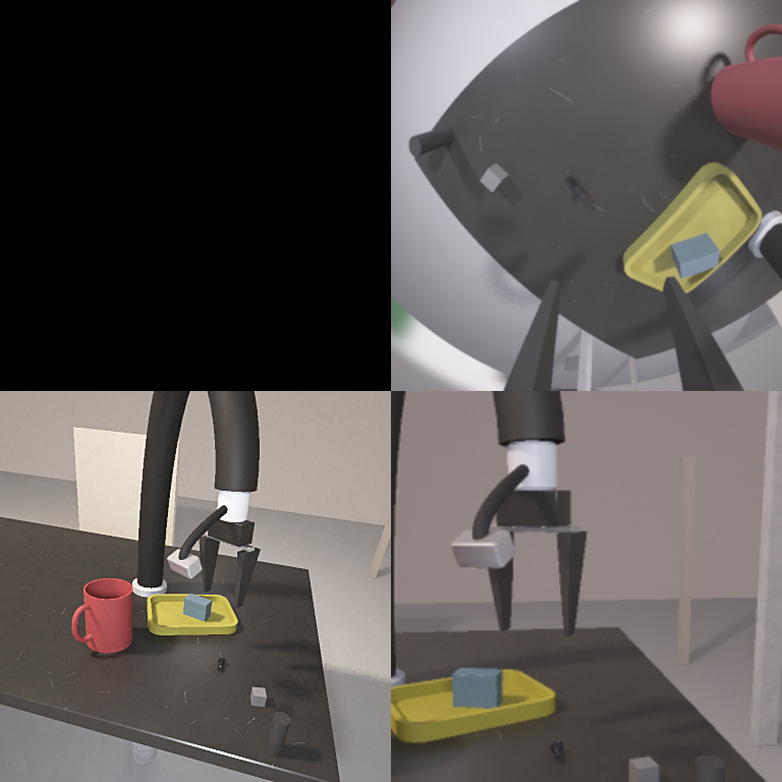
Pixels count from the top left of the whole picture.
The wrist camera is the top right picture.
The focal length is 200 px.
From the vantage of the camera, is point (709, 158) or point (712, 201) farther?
point (712, 201)

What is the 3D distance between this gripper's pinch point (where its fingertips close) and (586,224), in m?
0.132

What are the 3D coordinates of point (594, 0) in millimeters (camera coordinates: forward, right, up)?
(134, 6, 205)

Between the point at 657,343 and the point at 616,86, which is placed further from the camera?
the point at 657,343

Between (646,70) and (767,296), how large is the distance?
2.113 feet

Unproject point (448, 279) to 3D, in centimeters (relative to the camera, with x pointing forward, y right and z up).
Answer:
(134.8, -124.2, -74.8)

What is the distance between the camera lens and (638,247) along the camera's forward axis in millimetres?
241

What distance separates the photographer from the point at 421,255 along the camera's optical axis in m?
1.255

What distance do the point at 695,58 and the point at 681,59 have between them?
0.017 meters

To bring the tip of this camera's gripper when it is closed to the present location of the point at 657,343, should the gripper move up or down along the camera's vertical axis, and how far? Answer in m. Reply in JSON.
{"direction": "down", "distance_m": 0.354}

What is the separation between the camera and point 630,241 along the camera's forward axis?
256 millimetres

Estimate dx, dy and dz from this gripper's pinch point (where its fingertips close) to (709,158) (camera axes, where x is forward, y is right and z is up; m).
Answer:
(0.081, 0.129, 0.105)

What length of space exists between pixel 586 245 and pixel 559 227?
4.4cm

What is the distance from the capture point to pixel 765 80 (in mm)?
86

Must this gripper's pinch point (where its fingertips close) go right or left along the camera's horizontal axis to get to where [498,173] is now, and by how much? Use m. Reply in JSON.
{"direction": "left", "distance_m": 0.118}

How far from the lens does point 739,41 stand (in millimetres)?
132

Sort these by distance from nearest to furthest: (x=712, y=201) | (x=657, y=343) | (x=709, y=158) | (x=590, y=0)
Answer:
(x=590, y=0)
(x=709, y=158)
(x=712, y=201)
(x=657, y=343)

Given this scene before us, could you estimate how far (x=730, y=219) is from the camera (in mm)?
231

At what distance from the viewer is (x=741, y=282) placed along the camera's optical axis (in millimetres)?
299

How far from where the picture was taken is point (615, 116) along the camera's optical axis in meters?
0.190

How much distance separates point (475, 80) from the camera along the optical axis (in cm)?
17.6

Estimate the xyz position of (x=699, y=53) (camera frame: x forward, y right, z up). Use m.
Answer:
(0.150, 0.122, 0.156)

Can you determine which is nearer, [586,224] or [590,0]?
[590,0]

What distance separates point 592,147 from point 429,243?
1629mm

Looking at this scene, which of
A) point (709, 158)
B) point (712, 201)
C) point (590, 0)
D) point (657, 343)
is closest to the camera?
point (590, 0)

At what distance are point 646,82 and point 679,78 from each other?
3.9 centimetres

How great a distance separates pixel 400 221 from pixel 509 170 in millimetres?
1739
